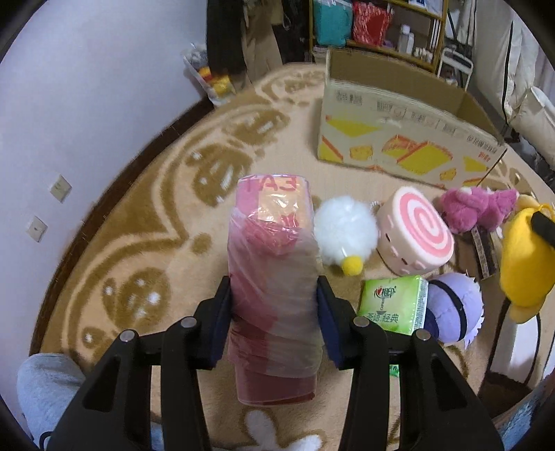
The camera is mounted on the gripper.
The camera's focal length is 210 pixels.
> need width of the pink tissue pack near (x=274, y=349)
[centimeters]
Probably around 4.2 cm.
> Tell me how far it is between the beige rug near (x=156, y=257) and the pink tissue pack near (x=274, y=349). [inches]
Around 7.1 in, point to point.
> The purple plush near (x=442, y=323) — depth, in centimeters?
The purple plush near (x=442, y=323) sits about 12.0 cm away.
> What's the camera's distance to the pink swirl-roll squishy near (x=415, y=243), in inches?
The pink swirl-roll squishy near (x=415, y=243) sits about 5.6 in away.
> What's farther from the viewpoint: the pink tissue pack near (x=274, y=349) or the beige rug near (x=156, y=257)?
It's the beige rug.
